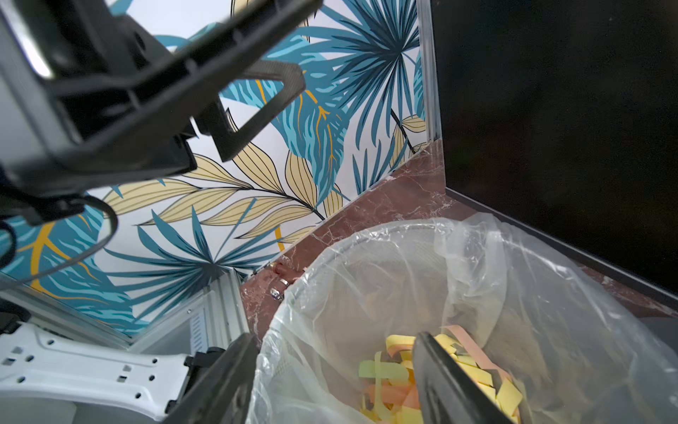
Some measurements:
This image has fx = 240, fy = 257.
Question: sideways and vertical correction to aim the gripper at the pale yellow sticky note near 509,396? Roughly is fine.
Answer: Right: 19 cm, down: 20 cm

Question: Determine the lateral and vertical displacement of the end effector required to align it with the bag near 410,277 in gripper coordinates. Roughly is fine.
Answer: Right: 8 cm, down: 9 cm

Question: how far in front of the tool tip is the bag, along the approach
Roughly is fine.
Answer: Approx. 13 cm

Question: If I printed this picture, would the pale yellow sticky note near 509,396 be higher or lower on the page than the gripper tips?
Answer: Lower

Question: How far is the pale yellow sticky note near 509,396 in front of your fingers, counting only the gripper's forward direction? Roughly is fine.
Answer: Approx. 9 cm

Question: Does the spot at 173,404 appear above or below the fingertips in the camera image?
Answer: Below

